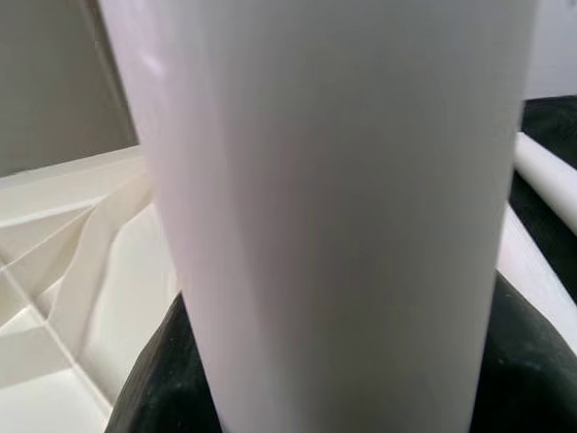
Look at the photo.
Along the viewing direction, how far away is the surface at x=348, y=131?
A) 8.9 cm B) 35.5 cm C) 17.8 cm D) 4.5 cm
-> D
What depth does the camera see the surface at x=472, y=148 at?
A) 1.8 cm B) 4.9 cm C) 1.1 cm D) 3.0 cm
-> B
Distance of the surface at x=343, y=217 relative to the surface at x=162, y=358?
A) 3.5 cm B) 6.3 cm C) 11.5 cm
-> A
